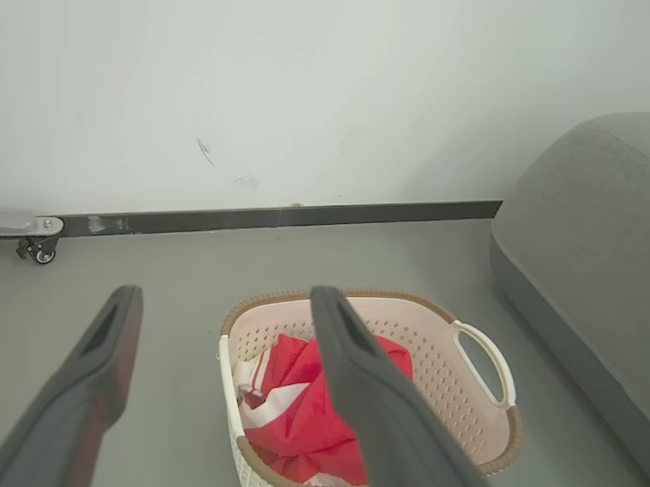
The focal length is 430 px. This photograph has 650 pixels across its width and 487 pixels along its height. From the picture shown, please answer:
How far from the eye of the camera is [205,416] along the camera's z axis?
53.4 cm

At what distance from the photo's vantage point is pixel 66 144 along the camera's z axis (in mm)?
624

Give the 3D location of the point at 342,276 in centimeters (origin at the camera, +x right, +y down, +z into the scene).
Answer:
(2.8, 6.1, 80.6)

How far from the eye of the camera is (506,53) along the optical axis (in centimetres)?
79.3

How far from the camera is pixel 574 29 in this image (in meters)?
0.802

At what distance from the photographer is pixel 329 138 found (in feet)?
2.590

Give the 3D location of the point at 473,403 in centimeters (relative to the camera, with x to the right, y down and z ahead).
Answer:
(15.7, 17.5, 51.1)

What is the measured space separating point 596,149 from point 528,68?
0.269m

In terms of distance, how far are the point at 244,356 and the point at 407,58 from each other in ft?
1.773

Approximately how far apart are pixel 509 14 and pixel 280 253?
542mm

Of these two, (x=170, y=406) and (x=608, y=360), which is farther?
(x=608, y=360)

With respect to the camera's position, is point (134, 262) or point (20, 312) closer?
point (20, 312)

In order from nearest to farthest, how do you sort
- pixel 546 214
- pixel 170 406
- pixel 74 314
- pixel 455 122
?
1. pixel 170 406
2. pixel 74 314
3. pixel 546 214
4. pixel 455 122

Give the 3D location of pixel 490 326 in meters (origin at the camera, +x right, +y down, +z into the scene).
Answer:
(0.269, 0.138, 0.789)

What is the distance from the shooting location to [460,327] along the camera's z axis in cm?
53.7

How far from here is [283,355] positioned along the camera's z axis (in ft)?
1.647

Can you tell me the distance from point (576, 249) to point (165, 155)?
0.616 metres

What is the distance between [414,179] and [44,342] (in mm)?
730

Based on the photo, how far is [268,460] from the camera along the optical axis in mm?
439

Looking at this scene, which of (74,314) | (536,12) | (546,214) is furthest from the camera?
(536,12)

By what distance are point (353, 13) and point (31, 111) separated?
0.506 m

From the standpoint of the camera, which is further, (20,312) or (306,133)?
(306,133)

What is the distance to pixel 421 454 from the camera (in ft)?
0.219
